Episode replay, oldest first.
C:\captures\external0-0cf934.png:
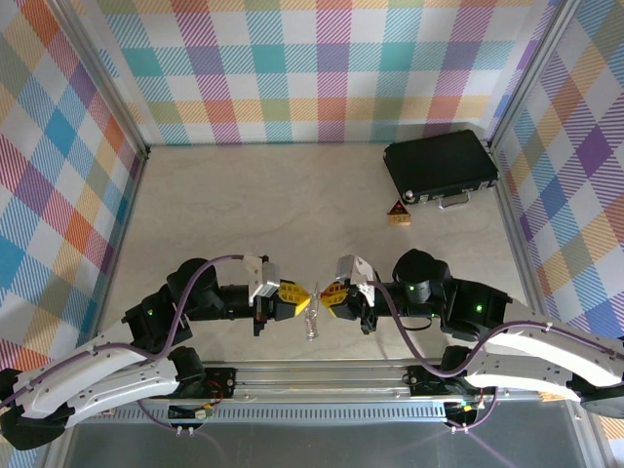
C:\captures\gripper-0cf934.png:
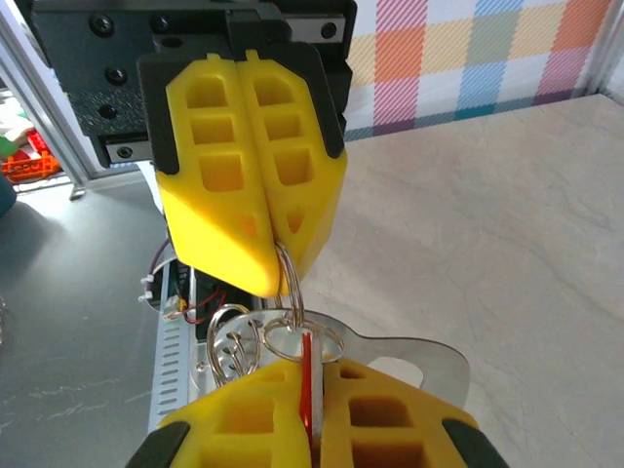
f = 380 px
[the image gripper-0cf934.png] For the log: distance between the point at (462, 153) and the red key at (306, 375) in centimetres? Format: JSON {"estimate_cm": 66.1}
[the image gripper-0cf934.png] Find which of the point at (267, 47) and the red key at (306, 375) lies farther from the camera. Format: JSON {"estimate": "point at (267, 47)"}
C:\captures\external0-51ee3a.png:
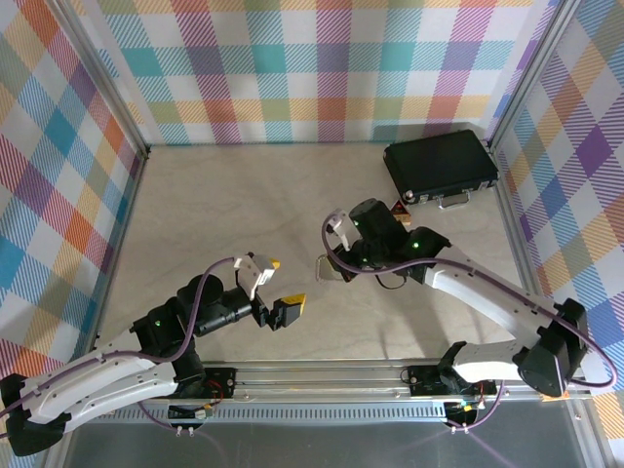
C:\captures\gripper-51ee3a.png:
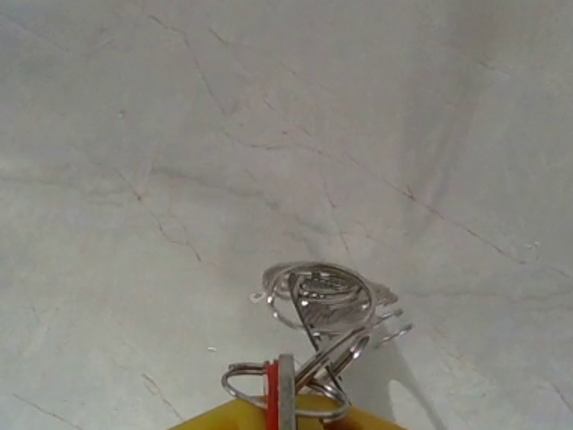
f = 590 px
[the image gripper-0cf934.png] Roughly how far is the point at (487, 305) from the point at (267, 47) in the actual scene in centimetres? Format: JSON {"estimate_cm": 42.2}
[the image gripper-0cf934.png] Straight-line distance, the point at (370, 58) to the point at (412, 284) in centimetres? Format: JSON {"estimate_cm": 41.8}
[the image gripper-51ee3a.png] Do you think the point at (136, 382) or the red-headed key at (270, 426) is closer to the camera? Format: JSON {"estimate": "red-headed key at (270, 426)"}
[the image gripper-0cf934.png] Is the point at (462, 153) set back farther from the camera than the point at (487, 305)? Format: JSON {"estimate": true}
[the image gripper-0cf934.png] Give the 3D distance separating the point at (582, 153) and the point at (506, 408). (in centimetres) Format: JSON {"estimate_cm": 47.4}
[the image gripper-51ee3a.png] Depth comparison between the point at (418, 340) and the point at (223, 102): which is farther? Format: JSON {"estimate": "point at (223, 102)"}
